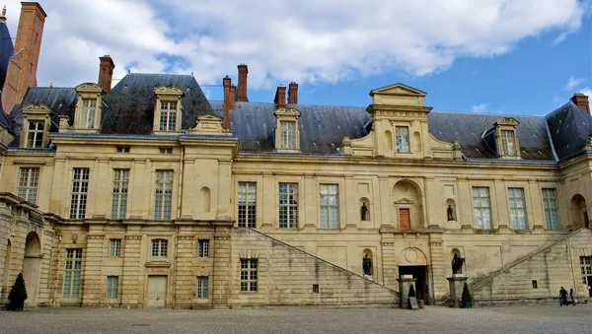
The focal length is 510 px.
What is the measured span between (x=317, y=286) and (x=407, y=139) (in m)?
12.1

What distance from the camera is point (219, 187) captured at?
26.9 meters

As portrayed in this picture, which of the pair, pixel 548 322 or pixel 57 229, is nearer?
pixel 548 322

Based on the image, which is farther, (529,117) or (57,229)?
(529,117)

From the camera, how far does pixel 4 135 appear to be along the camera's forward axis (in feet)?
92.2

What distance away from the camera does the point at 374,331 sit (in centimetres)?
1420

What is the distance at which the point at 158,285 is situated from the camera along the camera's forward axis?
25344 mm

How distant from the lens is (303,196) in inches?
1198

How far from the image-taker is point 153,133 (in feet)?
92.0

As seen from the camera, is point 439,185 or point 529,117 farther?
point 529,117

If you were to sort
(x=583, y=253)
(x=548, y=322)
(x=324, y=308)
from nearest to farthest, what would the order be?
(x=548, y=322) → (x=324, y=308) → (x=583, y=253)

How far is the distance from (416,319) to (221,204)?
1209cm

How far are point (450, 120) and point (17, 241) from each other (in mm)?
28343

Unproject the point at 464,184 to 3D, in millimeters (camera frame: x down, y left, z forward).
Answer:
(1129, -10691, 32281)

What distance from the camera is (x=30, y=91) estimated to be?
32.1m

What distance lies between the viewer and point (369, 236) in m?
30.3

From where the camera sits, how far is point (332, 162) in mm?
31156

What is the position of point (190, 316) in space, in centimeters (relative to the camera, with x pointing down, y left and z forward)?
(585, 410, 1980)

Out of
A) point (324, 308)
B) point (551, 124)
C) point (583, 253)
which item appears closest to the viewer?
point (324, 308)

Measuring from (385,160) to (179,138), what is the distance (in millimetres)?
12584

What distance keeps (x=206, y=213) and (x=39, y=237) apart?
25.9 ft

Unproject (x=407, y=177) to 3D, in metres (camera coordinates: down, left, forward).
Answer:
(0.68, -6.92, 31.67)

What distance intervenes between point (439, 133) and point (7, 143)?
88.6 ft
